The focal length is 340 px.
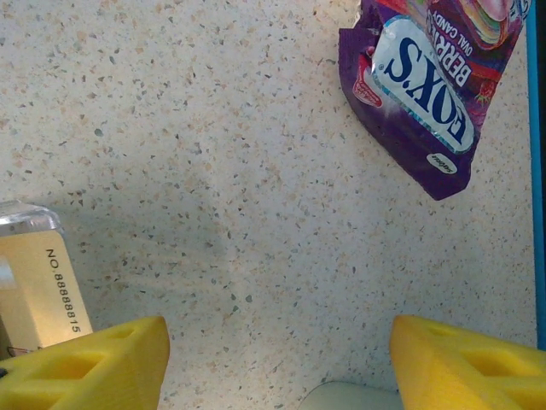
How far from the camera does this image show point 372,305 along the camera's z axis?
21.7 centimetres

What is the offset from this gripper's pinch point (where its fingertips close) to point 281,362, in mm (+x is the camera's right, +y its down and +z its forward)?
(3, 55, 101)

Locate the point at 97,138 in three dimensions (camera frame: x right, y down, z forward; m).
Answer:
(-0.077, -0.030, 0.145)

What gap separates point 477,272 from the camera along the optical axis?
0.256 meters

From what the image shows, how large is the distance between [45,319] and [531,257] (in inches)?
13.45

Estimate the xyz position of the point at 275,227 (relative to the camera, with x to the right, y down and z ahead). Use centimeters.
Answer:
(0.0, 1.0, 18.3)

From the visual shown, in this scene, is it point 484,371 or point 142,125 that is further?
point 142,125

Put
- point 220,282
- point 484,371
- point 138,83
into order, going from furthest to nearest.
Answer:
point 220,282 > point 138,83 > point 484,371

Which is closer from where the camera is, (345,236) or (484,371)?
(484,371)

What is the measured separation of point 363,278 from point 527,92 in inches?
7.85

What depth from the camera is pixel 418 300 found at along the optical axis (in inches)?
9.18

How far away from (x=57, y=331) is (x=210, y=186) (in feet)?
0.300

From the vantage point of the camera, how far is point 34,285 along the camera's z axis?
3.56 inches

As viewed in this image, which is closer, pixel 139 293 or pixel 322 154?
pixel 139 293

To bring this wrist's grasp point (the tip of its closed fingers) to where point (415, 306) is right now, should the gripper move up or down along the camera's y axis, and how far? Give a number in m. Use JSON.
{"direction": "down", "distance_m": 0.034}

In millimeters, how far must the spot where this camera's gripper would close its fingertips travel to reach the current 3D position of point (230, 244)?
86

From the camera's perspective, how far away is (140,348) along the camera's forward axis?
75 millimetres

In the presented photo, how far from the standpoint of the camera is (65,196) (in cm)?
14.2

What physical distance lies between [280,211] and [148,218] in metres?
0.068

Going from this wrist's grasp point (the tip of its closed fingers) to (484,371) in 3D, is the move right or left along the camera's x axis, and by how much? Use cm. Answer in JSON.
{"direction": "right", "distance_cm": 4.4}

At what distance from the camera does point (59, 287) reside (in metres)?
0.089

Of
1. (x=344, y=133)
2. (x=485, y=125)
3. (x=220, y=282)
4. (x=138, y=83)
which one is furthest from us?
(x=485, y=125)

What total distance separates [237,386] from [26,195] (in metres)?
0.141

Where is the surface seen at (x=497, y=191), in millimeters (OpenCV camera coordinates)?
(173, -13, 255)

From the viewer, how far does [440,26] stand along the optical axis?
170 mm

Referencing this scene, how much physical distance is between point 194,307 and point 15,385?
0.372ft

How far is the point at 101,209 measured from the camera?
0.486ft
